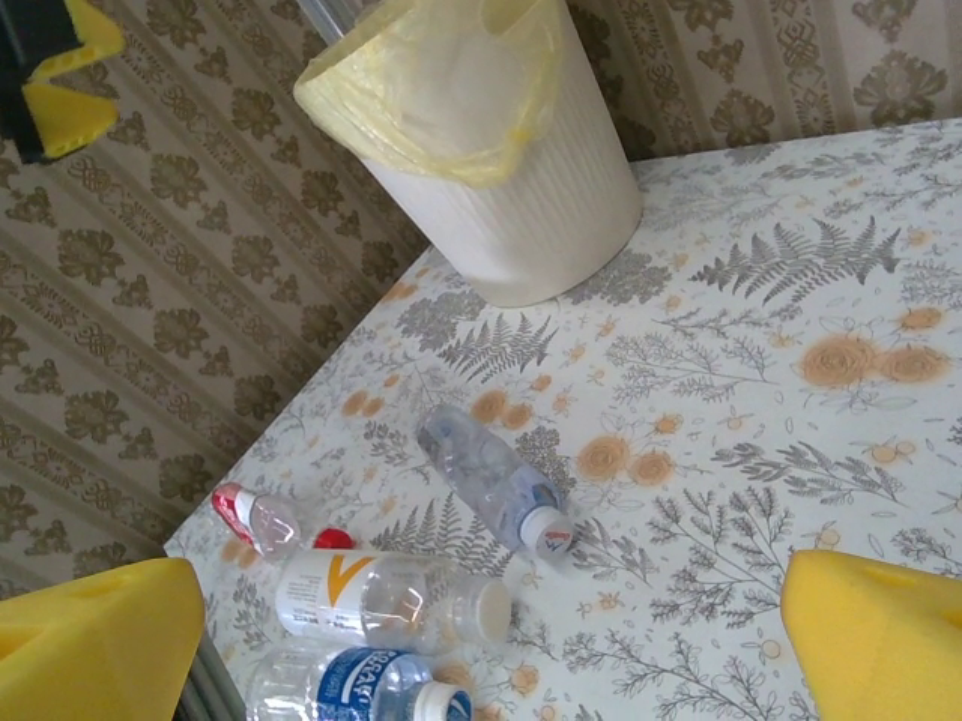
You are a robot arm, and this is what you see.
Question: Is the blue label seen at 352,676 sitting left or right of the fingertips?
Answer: Confirmed: left.

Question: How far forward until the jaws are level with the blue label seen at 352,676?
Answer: I'd say 0.168 meters.

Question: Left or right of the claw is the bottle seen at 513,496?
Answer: Right!

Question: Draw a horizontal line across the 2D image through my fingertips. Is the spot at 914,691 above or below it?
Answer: In the 2D image, the spot at 914,691 is below the fingertips.

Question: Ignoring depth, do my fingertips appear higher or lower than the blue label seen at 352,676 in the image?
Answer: The fingertips are higher in the image.

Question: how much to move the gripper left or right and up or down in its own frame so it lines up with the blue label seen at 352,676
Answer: The gripper should go 0.080 meters to the left and 0.250 meters down.

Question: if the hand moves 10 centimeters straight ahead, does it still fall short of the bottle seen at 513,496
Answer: yes

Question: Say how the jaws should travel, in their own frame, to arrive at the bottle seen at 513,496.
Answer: The fingertips will meet the bottle seen at 513,496 after a gripper-frame move of 0.020 meters to the right, 0.183 meters down and 0.255 meters forward.

